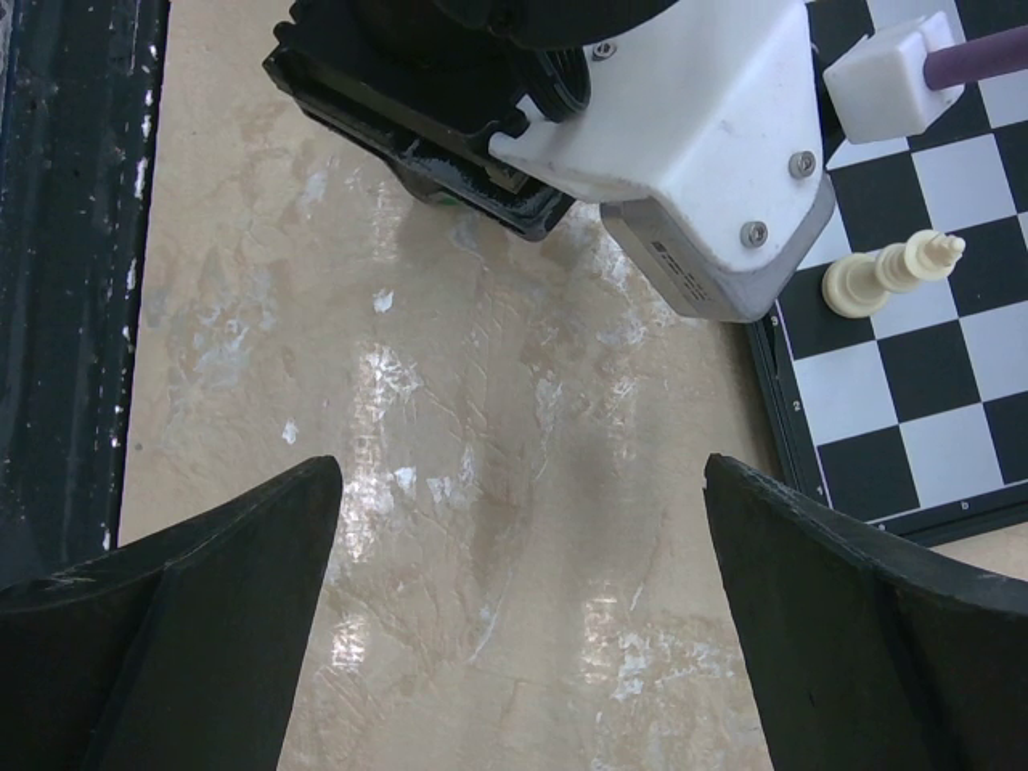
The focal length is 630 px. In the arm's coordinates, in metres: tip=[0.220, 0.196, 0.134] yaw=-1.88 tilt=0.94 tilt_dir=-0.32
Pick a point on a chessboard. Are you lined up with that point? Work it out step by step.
Chessboard: at (897, 405)
Going straight down, the gripper lands at: (518, 453)
Gap right in the image ≈ 0.153 m
Gap up in the image ≈ 0.021 m
Image right, in the arm's axes = (cos(yaw), sin(yaw)) = (cos(-1.88), sin(-1.88)) = (-0.304, -0.953)
Image up, in the arm's axes = (-sin(yaw), cos(yaw)) = (0.953, -0.304)
Move = gap right × image right + gap up × image up = 0.153 × (-0.304, -0.953) + 0.021 × (0.953, -0.304) = (-0.026, -0.152) m
New position = tip + move = (0.220, 0.196) + (-0.026, -0.152) = (0.194, 0.044) m
Distance to move = √((-0.026)² + (-0.152)²) = 0.154 m
Lined up (within 0.02 m)? 0.154 ≥ 0.02, so no
